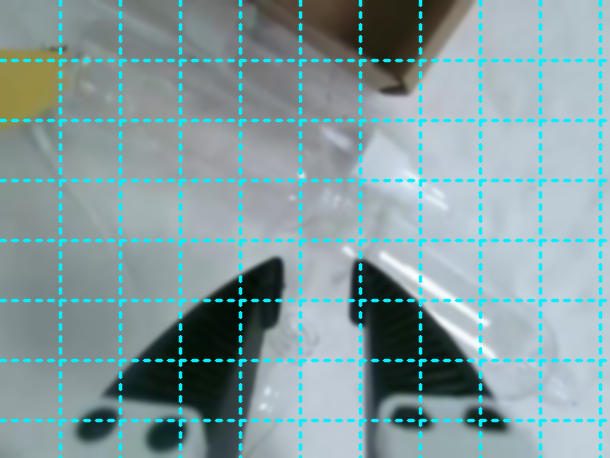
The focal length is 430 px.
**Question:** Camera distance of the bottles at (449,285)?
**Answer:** From the viewpoint of this photo, the bottles at (449,285) are 196 mm away.

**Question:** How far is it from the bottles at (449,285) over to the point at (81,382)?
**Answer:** In the real scene, the bottles at (449,285) and the point at (81,382) are separated by 182 mm, point to point.

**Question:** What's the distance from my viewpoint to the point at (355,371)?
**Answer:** From the lens, the point at (355,371) is about 206 mm away.

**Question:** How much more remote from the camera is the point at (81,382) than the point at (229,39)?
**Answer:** Seen from the camera, the point at (81,382) lies further off than the point at (229,39) by about 41 mm.

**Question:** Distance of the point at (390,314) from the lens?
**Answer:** As far as I can tell, the point at (390,314) is 115 mm from the camera.

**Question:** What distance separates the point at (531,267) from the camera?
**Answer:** The point at (531,267) is at a depth of 197 mm.

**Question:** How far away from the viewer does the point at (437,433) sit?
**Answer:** The point at (437,433) lies at roughly 73 mm from the camera.

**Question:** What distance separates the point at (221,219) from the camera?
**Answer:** The point at (221,219) has a depth from the camera of 190 mm.

